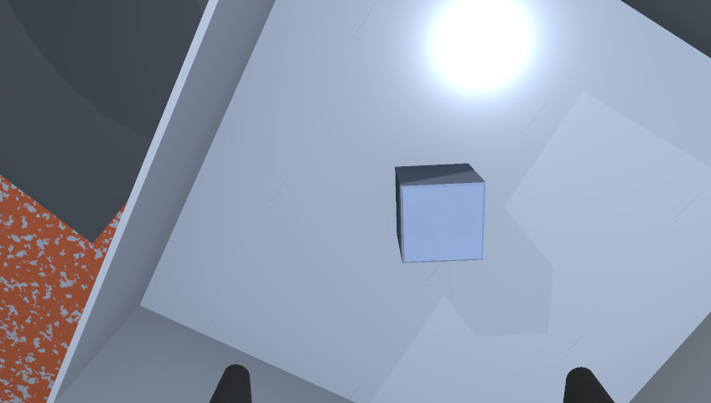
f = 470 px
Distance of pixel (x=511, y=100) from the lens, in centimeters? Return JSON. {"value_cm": 23.3}
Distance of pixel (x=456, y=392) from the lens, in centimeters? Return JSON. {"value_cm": 28.9}
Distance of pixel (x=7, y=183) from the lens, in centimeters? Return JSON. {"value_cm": 25.5}
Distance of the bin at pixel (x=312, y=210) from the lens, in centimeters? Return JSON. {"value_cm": 25.3}
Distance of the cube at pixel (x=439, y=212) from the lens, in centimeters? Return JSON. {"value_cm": 21.2}
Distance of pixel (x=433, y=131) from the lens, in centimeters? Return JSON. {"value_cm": 23.9}
